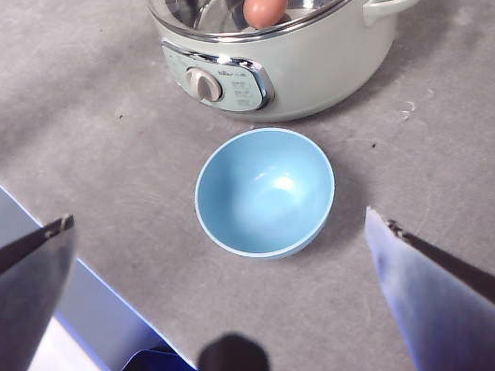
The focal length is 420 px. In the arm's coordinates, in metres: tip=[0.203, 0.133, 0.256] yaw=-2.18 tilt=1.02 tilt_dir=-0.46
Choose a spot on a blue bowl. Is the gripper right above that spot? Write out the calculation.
Blue bowl: at (263, 195)
Where the gripper would land: (296, 363)
Error right in the picture: about -0.017 m
Error up in the picture: about 0.141 m
Picture right, in the arm's axes = (cos(yaw), sin(yaw)) = (cos(-2.18), sin(-2.18)) = (-0.572, -0.820)
Picture up, in the arm's axes = (-sin(yaw), cos(yaw)) = (0.820, -0.572)
Move = error right * picture right + error up * picture up = -0.017 * (-0.572, -0.820) + 0.141 * (0.820, -0.572) = (0.125, -0.067) m
New position = tip + move = (0.203, 0.133) + (0.125, -0.067) = (0.328, 0.066) m
Distance to move = sqrt(0.125^2 + (-0.067)^2) = 0.142 m
Lined up (within 0.02 m)? 0.142 >= 0.02, so no
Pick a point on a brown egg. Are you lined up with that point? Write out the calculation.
Brown egg: at (266, 4)
Where the gripper would land: (296, 363)
Error right in the picture: about 0.007 m (measured in the arm's xy plane; from this camera angle, the point appears left of the landing spot)
Error up in the picture: about 0.319 m
Picture right, in the arm's axes = (cos(yaw), sin(yaw)) = (cos(-2.18), sin(-2.18)) = (-0.572, -0.820)
Picture up, in the arm's axes = (-sin(yaw), cos(yaw)) = (0.820, -0.572)
Move = error right * picture right + error up * picture up = 0.007 * (-0.572, -0.820) + 0.319 * (0.820, -0.572) = (0.258, -0.188) m
New position = tip + move = (0.203, 0.133) + (0.258, -0.188) = (0.461, -0.055) m
Distance to move = sqrt(0.258^2 + (-0.188)^2) = 0.319 m
Lined up (within 0.02 m)? 0.319 >= 0.02, so no
